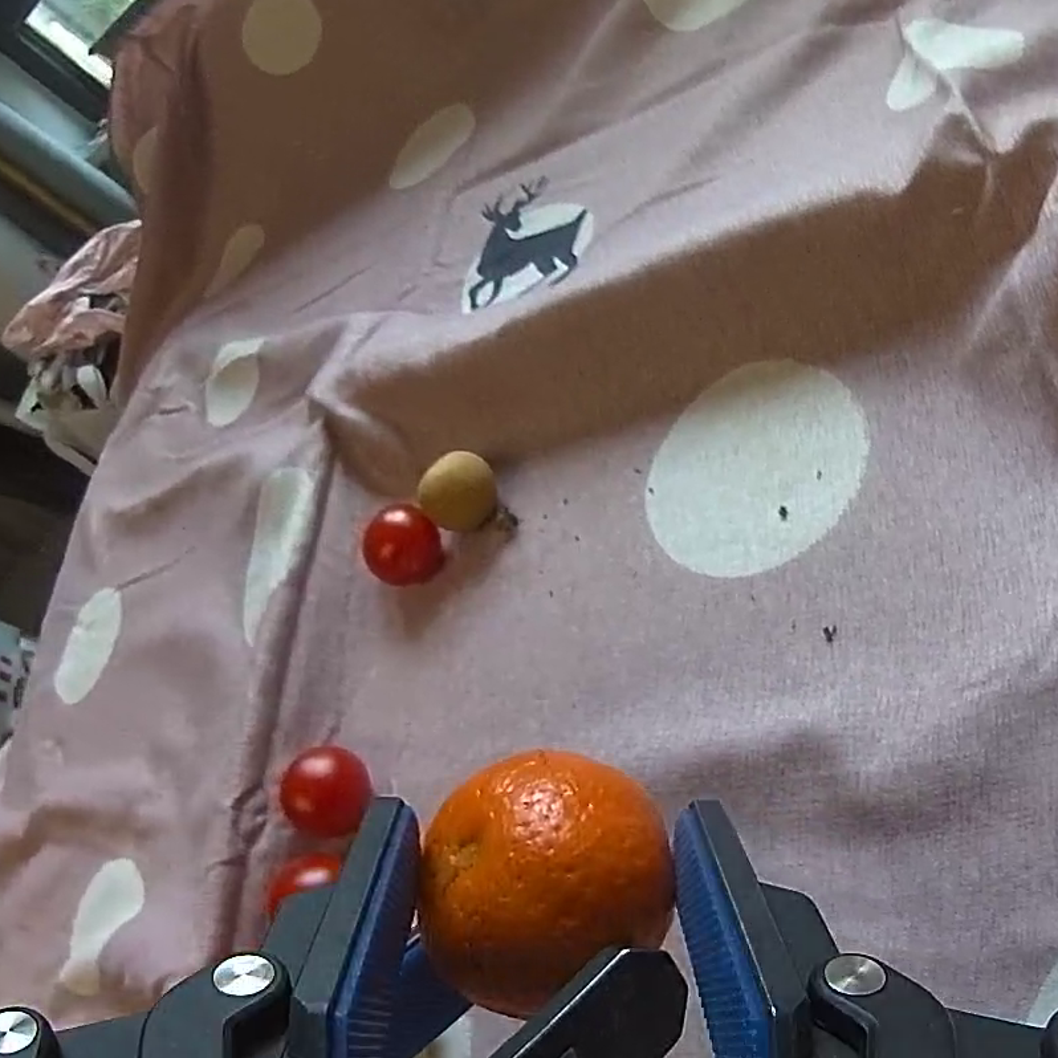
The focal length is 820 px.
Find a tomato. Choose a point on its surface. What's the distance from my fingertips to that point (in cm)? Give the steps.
Where the fingertips would meet: pixel (554, 838), depth ~ 12.9 cm
Tomato: pixel (399, 544), depth ~ 26.6 cm
Forward = object depth - fingertip depth = 26.6 - 12.9 = 13.7 cm
Right of the fingertips ~ -5.0 cm
Down from the fingertips ~ -5.9 cm
Straight-line distance = sqrt(forward**2 + right**2 + down**2) = sqrt(13.7**2 + (-5.0)**2 + (-5.9)**2) = 15.7 cm
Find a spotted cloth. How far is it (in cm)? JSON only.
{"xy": [944, 178], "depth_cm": 18.1}
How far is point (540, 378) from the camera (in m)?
0.264
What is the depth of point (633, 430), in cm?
25.1
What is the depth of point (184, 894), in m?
0.266
